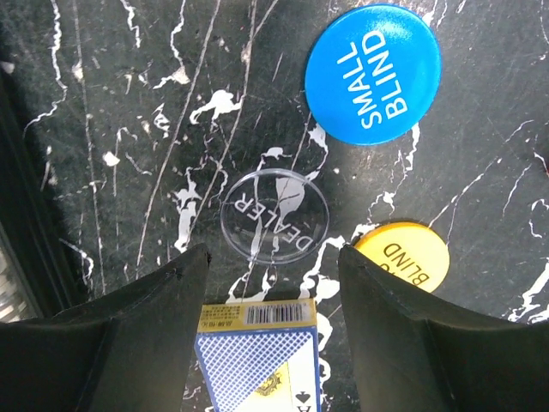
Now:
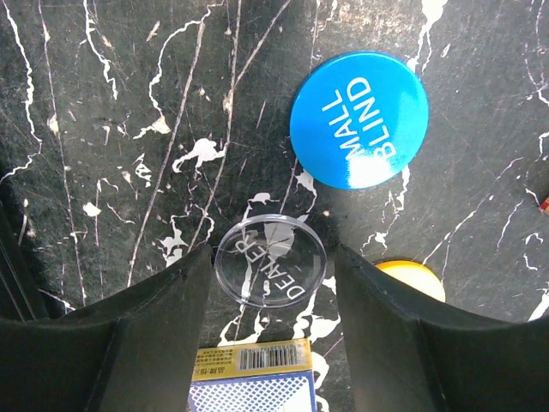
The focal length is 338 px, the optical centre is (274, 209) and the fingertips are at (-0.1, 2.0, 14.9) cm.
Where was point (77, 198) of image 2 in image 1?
[98, 147]
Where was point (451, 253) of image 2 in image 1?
[457, 217]
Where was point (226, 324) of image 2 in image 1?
[235, 281]
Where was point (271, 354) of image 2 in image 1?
[277, 311]
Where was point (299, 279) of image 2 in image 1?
[308, 232]
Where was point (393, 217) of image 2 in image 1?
[401, 177]
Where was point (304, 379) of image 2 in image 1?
[308, 335]
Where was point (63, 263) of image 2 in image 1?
[82, 213]
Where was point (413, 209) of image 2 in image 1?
[422, 169]
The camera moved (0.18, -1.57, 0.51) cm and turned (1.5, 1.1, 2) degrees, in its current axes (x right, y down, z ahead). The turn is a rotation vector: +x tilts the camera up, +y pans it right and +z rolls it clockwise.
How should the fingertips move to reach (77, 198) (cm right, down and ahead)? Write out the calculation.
Match in image 1: (98, 147)
Lens distortion: small
Without the rotation = (98, 147) rotated by (-1.5, -1.1, -2) degrees = (89, 162)
Disparity in y = 162 − 198 = -36 px
Pixels from centre = 162 − 209 = -47 px
Depth = (focal length × move down − pixels from centre × move ahead) ÷ disparity = (338 × (-1.57) − (-47) × 0.51) ÷ (-36) = (-530.66 − (-23.97)) ÷ (-36) = -506.69 ÷ (-36) = 14.1 cm
Right of the camera = (x − centre x) × depth ÷ focal length = (77 − 274) × 14.1 ÷ 338 = -8.2 cm
Down from the camera = (y − centre y) × depth ÷ focal length = (198 − 209) × 14.1 ÷ 338 = -0.5 cm
From the fingertips = (right, down, depth) − fingertips = (-8.2, -0.5, 14.1) − (-0.1, 2.0, 14.9) = (-8.1, -2.5, -0.8) cm
Between the fingers? no
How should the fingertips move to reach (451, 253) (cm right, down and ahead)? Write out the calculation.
Match in image 1: (457, 217)
Lens distortion: small
Without the rotation = (457, 217) rotated by (-1.5, -1.1, -2) degrees = (449, 220)
Disparity in y = 220 − 253 = -33 px
Pixels from centre = 220 − 209 = 11 px
Depth = (focal length × move down − pixels from centre × move ahead) ÷ disparity = (338 × (-1.57) − 11 × 0.51) ÷ (-33) = (-530.66 − 5.61) ÷ (-33) = -536.27 ÷ (-33) = 16.3 cm
Right of the camera = (x − centre x) × depth ÷ focal length = (451 − 274) × 16.3 ÷ 338 = 8.5 cm
Down from the camera = (y − centre y) × depth ÷ focal length = (253 − 209) × 16.3 ÷ 338 = 2.1 cm
From the fingertips = (right, down, depth) − fingertips = (8.5, 2.1, 16.3) − (-0.1, 2.0, 14.9) = (8.6, 0.1, 1.4) cm
Between the fingers? no
